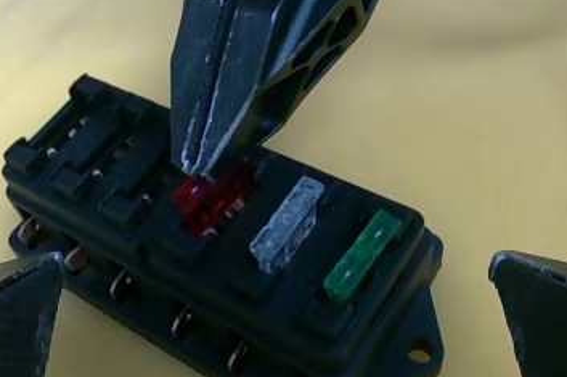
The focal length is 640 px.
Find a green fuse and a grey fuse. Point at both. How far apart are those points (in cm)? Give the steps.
Green fuse: pixel (362, 257), depth ~ 11.6 cm
Grey fuse: pixel (288, 222), depth ~ 11.9 cm
Gap in the image plane ~ 1.5 cm
Depth gap = 11.9 - 11.6 = 0.3 cm
Straight-line distance = sqrt(gap in the image plane**2 + depth gap**2) = sqrt(1.5**2 + 0.3**2) = 1.5 cm
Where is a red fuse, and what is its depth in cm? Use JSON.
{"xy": [203, 199], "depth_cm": 12.5}
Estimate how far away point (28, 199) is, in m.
0.15
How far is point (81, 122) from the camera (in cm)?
15.0
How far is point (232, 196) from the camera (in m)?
0.13
